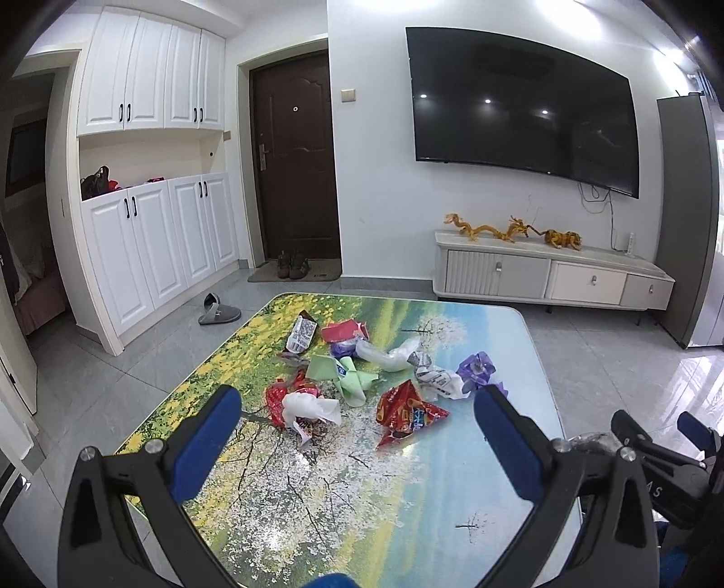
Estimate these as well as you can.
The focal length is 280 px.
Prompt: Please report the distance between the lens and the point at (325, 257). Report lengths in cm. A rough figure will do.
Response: About 246cm from the camera.

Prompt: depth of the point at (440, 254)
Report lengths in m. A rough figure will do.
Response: Approximately 1.32m.

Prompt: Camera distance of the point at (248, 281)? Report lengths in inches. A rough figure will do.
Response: I'd say 85in.

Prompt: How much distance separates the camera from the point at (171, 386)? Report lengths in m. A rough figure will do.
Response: I'd say 1.02m.

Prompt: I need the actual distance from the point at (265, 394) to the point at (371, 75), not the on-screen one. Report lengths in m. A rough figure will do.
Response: They're about 1.71m apart.

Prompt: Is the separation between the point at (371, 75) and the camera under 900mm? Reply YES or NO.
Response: NO.

